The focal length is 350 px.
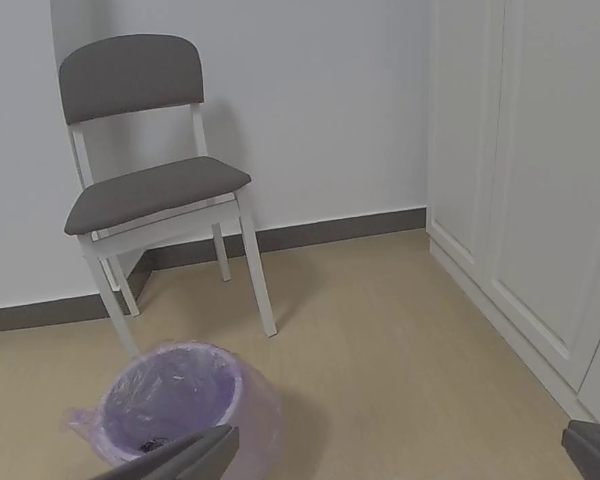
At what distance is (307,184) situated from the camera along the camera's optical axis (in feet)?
4.321

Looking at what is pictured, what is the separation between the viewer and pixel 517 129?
600 mm

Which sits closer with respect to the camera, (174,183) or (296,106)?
(174,183)

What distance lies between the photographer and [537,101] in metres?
0.527

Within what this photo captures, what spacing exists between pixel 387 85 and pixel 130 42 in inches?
32.51

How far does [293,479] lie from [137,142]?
3.690ft

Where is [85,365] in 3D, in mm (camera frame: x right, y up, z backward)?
(-623, -337, -935)

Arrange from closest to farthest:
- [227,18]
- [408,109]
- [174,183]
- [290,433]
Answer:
[290,433] < [174,183] < [227,18] < [408,109]

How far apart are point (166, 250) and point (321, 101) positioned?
788 mm

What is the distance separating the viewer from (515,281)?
676mm

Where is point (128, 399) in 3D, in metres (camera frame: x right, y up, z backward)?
(-0.278, -0.239, -0.517)

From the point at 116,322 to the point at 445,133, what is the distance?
96.5 centimetres

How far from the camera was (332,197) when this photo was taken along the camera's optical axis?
1.347m

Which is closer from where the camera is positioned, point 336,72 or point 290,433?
point 290,433

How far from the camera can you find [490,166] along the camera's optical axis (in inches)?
28.65

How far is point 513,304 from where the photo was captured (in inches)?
27.08

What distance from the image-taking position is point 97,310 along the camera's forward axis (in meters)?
1.123

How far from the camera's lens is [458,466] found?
520mm

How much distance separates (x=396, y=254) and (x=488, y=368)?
60.6 cm

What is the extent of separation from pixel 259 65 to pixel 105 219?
2.444 feet

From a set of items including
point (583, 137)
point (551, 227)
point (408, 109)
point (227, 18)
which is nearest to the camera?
point (583, 137)

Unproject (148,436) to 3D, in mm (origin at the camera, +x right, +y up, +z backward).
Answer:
(-261, -307, -527)

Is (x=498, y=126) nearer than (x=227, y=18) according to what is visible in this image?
Yes
